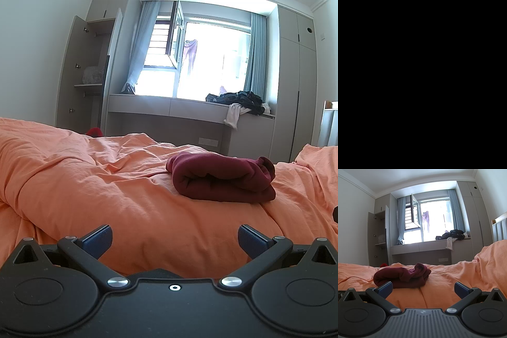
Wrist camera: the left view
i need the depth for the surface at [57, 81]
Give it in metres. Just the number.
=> 1.731
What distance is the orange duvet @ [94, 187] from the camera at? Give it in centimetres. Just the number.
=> 31.6
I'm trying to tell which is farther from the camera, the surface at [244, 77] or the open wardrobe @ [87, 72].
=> surface at [244, 77]
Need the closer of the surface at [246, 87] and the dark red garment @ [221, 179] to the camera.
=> dark red garment @ [221, 179]
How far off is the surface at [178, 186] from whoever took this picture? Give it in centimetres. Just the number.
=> 32.1
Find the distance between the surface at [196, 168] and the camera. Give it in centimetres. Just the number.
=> 31.2
